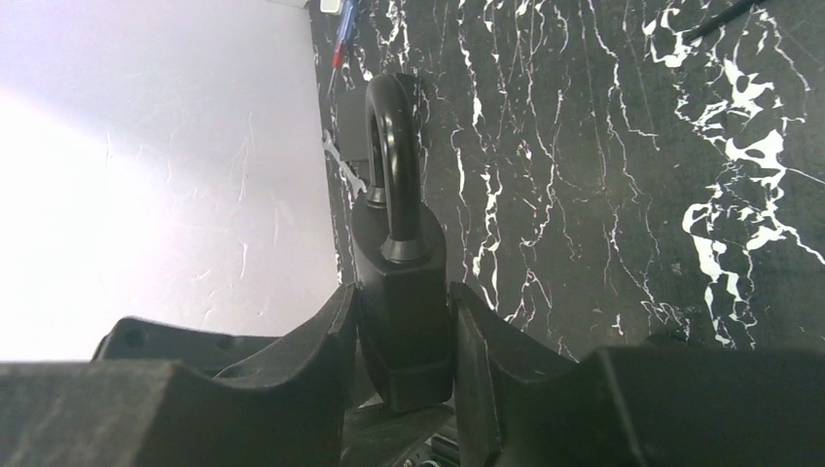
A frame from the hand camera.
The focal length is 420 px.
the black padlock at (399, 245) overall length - 10.0 cm
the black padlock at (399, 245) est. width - 2.6 cm
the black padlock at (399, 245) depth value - 11.7 cm
